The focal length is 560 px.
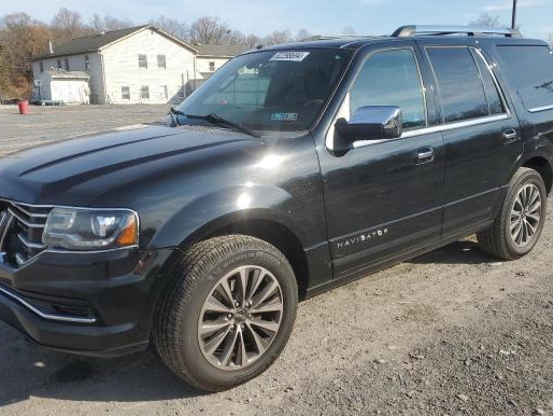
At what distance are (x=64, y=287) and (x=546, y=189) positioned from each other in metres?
4.69

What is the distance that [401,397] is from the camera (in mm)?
3031

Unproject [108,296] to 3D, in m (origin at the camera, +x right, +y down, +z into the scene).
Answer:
(-0.81, 0.43, 2.68)

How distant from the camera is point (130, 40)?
56610 millimetres

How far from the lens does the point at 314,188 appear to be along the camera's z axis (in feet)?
11.0

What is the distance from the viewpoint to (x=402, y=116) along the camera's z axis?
3.91 metres

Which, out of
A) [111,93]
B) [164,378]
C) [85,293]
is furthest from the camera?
[111,93]

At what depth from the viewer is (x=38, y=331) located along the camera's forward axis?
2.75 meters

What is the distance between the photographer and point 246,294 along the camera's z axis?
3110 mm

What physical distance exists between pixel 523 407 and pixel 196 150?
7.39ft

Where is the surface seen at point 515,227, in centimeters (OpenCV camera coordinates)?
(220, 18, 511)

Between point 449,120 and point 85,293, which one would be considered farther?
point 449,120

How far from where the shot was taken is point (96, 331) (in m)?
2.71

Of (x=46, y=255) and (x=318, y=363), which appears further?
(x=318, y=363)

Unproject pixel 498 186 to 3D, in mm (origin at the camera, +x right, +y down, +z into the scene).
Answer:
(1895, -179, 4754)

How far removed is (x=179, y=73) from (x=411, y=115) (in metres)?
59.7

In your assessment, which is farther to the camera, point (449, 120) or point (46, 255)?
point (449, 120)

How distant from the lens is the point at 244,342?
3.20m

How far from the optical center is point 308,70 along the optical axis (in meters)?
3.88

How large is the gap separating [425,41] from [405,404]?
8.89 feet

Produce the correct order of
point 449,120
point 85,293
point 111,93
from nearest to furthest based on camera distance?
point 85,293
point 449,120
point 111,93

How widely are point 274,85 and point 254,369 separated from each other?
1960 millimetres

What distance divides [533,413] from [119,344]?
2148 mm
